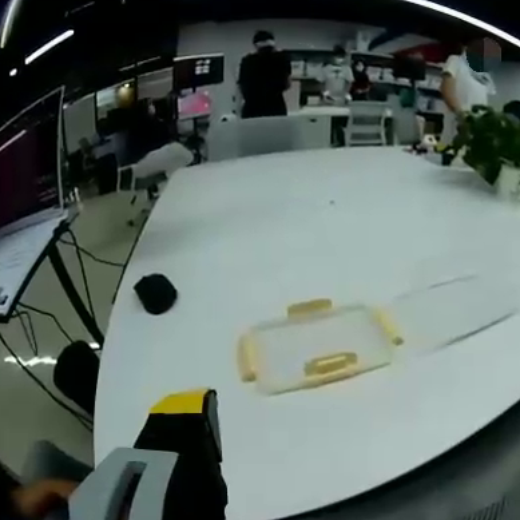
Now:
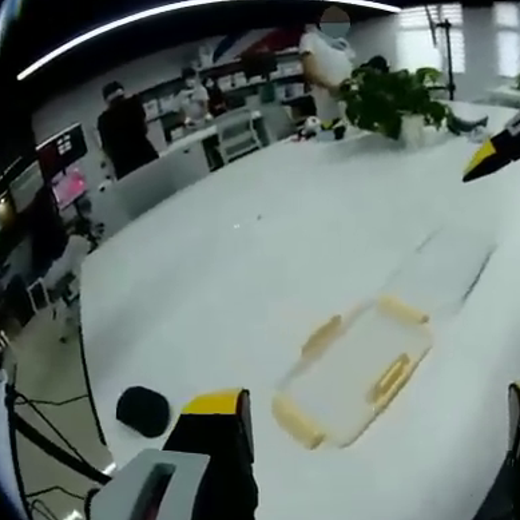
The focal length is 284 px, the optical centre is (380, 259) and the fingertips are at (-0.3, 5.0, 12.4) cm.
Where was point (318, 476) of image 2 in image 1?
[233, 402]
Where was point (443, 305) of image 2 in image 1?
[423, 339]
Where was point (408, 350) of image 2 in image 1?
[361, 354]
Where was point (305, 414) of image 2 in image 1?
[256, 355]
